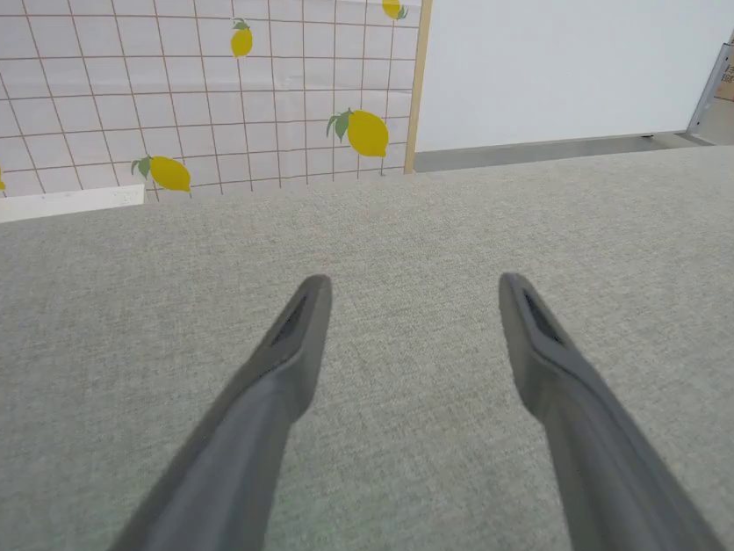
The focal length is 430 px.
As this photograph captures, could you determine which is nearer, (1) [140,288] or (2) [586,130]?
(1) [140,288]

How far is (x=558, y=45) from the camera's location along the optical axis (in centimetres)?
100.1

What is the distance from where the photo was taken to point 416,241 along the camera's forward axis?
0.222 meters

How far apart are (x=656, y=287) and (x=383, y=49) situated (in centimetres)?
64.4

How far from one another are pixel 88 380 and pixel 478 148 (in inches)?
43.28

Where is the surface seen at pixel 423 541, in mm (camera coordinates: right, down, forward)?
(14, 66, 109)

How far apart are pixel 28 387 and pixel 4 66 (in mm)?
626

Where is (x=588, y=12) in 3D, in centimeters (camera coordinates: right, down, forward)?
(53.4, -63.7, 97.6)

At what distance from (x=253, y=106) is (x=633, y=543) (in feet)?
2.414

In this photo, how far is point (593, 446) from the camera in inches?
3.10

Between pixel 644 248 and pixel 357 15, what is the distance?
0.608m

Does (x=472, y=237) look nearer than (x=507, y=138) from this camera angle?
Yes

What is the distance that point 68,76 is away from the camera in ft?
1.917

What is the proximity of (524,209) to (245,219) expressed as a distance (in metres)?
0.165

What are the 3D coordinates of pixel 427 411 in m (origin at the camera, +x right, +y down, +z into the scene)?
(0.019, 0.043, 0.138)

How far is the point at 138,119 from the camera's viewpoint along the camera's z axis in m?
0.646

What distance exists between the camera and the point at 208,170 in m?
0.729

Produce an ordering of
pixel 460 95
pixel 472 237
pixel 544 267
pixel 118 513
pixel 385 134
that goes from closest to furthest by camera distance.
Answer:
pixel 118 513
pixel 544 267
pixel 472 237
pixel 385 134
pixel 460 95

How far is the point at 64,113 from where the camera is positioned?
60.9 centimetres

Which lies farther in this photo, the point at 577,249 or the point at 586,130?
the point at 586,130

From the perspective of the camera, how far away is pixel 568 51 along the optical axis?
101.9cm

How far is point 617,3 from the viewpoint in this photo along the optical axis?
3.235ft

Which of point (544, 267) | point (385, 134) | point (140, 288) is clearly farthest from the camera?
point (385, 134)
